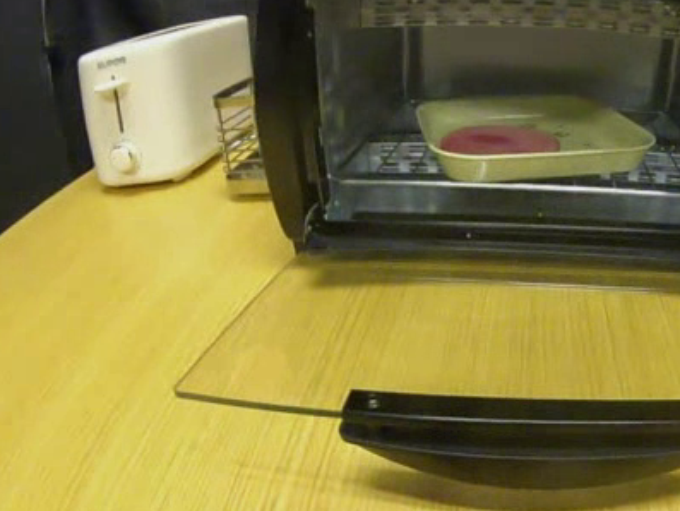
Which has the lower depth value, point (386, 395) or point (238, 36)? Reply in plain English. In the comparison between point (386, 395) and point (238, 36), the closer to the camera is point (386, 395).
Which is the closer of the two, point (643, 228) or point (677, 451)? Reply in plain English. Looking at point (643, 228) and point (677, 451), what sits nearer the lens is point (677, 451).
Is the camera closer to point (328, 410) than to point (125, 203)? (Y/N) Y
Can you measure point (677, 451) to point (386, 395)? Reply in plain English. Point (677, 451) and point (386, 395) are 9.6 cm apart.
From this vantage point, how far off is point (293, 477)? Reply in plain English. Point (293, 477) appears at a camera distance of 20.1 cm.
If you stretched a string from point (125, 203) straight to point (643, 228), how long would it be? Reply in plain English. The Euclidean distance from point (125, 203) to point (643, 228) measures 43.5 cm.
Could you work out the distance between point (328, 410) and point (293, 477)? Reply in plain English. A straight line from point (328, 410) to point (293, 477) would be 3.9 cm long.
